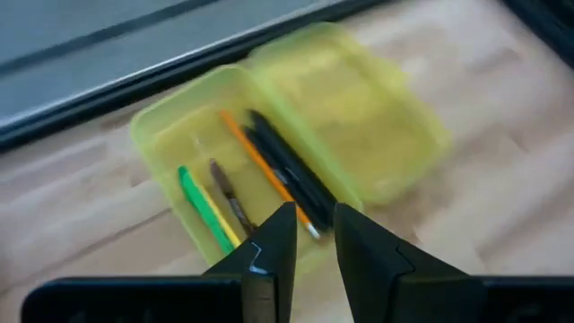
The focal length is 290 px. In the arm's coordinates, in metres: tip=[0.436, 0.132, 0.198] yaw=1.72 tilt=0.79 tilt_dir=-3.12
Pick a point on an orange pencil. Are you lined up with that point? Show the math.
Orange pencil: at (234, 126)
Going straight down, the gripper lands at: (275, 265)
Offset right in the picture ≈ -0.049 m
Offset up in the picture ≈ 0.143 m
Picture right, in the arm's axes = (cos(yaw), sin(yaw)) = (cos(1.72), sin(1.72)) = (-0.149, 0.989)
Picture up, in the arm's axes = (-sin(yaw), cos(yaw)) = (-0.989, -0.149)
Move = offset right × picture right + offset up × picture up = -0.049 × (-0.149, 0.989) + 0.143 × (-0.989, -0.149) = (-0.134, -0.070) m
New position = tip + move = (0.436, 0.132) + (-0.134, -0.070) = (0.302, 0.062) m
Length of the move = √((-0.134)² + (-0.070)²) = 0.151 m
Lined up (within 0.02 m)? 0.151 ≥ 0.02, so no
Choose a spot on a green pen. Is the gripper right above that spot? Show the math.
Green pen: at (192, 192)
Going straight down, the gripper lands at: (275, 265)
Offset right in the picture ≈ -0.084 m
Offset up in the picture ≈ 0.066 m
Picture right, in the arm's axes = (cos(yaw), sin(yaw)) = (cos(1.72), sin(1.72)) = (-0.149, 0.989)
Picture up, in the arm's axes = (-sin(yaw), cos(yaw)) = (-0.989, -0.149)
Move = offset right × picture right + offset up × picture up = -0.084 × (-0.149, 0.989) + 0.066 × (-0.989, -0.149) = (-0.053, -0.093) m
New position = tip + move = (0.436, 0.132) + (-0.053, -0.093) = (0.383, 0.039) m
Length of the move = √((-0.053)² + (-0.093)²) = 0.107 m
Lined up (within 0.02 m)? 0.107 ≥ 0.02, so no
